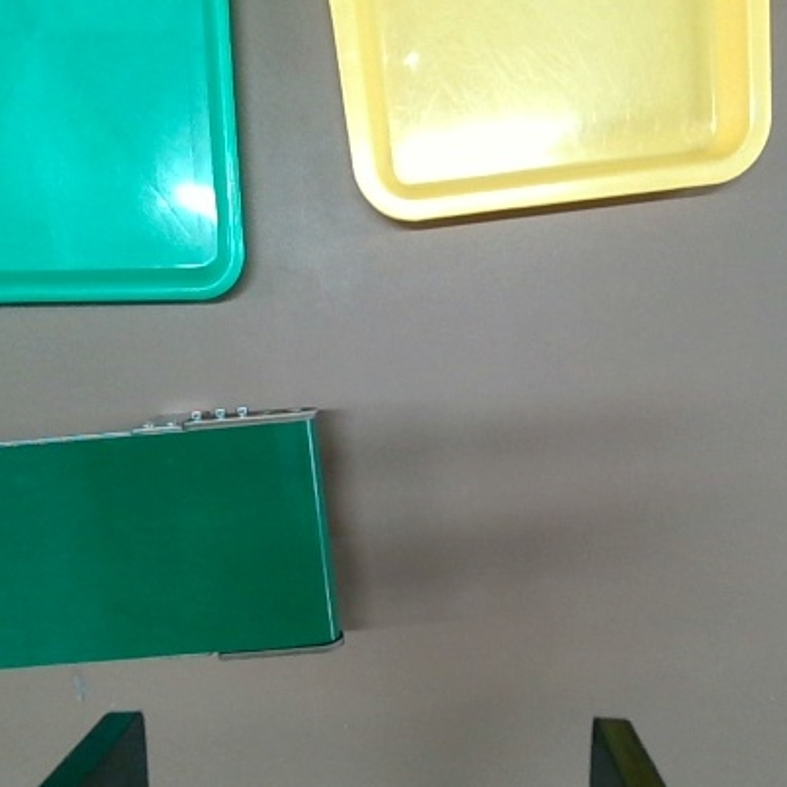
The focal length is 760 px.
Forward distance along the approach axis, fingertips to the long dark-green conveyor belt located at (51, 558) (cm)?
About 31.9 cm, forward only.
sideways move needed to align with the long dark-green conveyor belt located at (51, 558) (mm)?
Roughly 226 mm to the left for the long dark-green conveyor belt located at (51, 558).
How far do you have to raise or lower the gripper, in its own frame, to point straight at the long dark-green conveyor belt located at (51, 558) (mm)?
In the gripper frame, the vertical correction needed to align with the long dark-green conveyor belt located at (51, 558) is 40 mm down.
